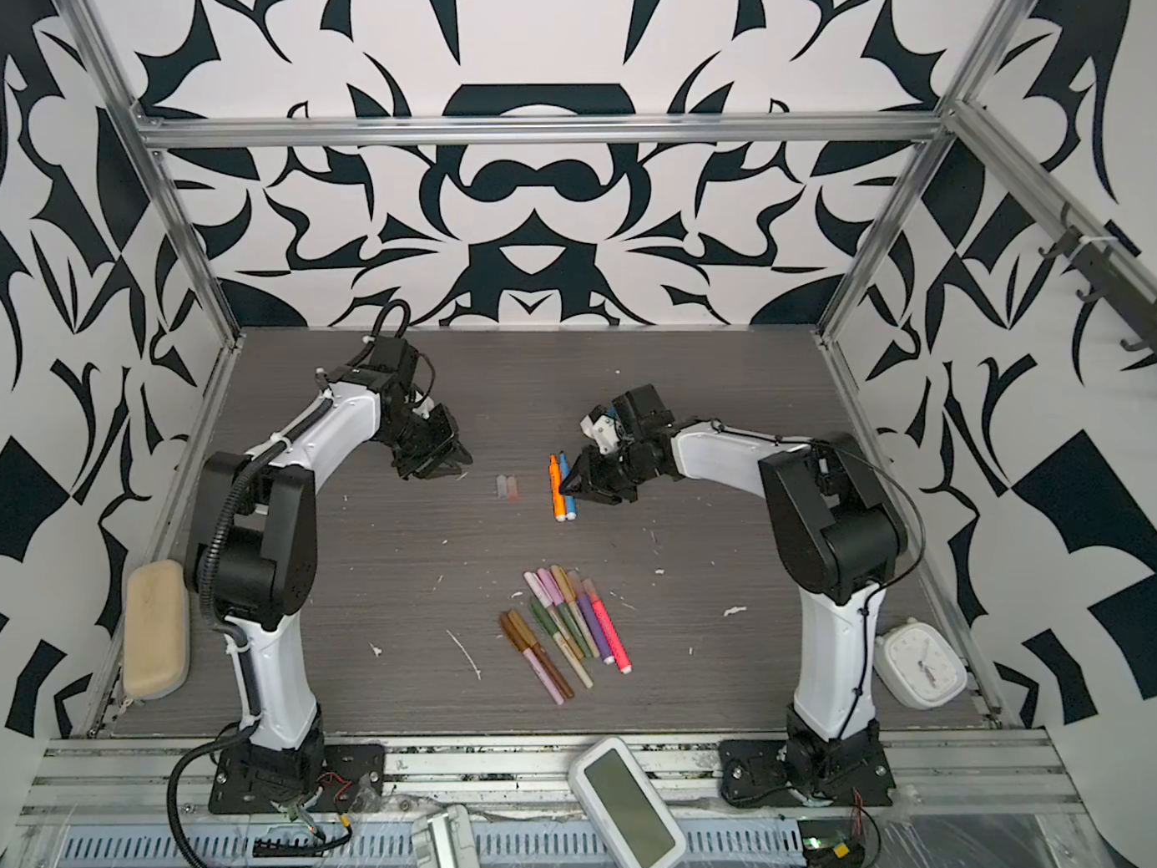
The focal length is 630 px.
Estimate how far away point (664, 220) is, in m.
1.100
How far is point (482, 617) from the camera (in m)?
0.878
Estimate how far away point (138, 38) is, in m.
0.866
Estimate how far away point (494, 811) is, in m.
0.737
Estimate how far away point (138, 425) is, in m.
0.995
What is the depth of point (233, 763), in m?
0.758
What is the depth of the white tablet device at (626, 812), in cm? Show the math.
Real size ≈ 8.0 cm
Edges: (596, 833), (657, 790)
Apparent size = √((657 − 596)² + (833 − 790)²) = 75 px
Depth = focal length × real size / apparent size = 630 × 8.0 / 75 = 67.2 cm
